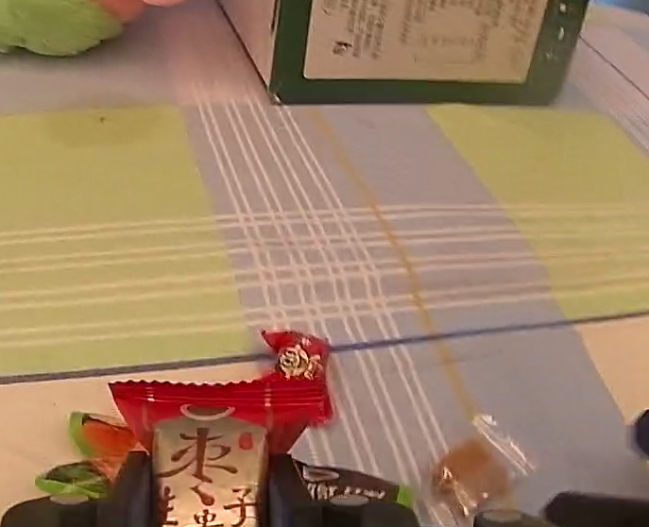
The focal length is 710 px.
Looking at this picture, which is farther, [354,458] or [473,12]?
[473,12]

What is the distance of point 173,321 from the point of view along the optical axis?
10.65 inches

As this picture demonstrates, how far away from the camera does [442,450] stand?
0.827 feet

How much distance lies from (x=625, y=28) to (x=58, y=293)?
60.9 centimetres

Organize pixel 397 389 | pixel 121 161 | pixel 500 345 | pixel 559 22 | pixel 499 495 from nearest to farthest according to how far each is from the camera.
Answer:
pixel 499 495 < pixel 397 389 < pixel 500 345 < pixel 121 161 < pixel 559 22

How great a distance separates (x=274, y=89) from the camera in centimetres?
39.3

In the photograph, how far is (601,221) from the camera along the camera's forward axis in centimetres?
37.5

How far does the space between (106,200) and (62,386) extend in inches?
4.16

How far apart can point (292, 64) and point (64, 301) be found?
0.193m

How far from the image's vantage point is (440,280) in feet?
1.034

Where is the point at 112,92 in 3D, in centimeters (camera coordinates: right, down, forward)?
(-11.9, -9.9, 38.4)

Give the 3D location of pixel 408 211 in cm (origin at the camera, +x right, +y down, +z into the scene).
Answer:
(4.2, -2.6, 34.7)

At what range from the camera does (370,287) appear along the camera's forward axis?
0.304m

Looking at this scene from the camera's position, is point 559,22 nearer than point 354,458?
No

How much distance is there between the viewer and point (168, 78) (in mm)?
402

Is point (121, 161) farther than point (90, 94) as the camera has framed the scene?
No

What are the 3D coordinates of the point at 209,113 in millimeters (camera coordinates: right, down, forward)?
(-62, -83, 381)

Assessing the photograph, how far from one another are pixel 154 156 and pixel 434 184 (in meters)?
0.145

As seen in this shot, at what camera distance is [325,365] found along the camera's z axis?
0.834 feet

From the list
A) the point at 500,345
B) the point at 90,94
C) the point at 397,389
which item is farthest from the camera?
the point at 90,94

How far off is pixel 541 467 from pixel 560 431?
2.1cm

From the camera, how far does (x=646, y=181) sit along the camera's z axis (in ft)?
1.368

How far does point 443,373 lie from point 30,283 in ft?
0.561
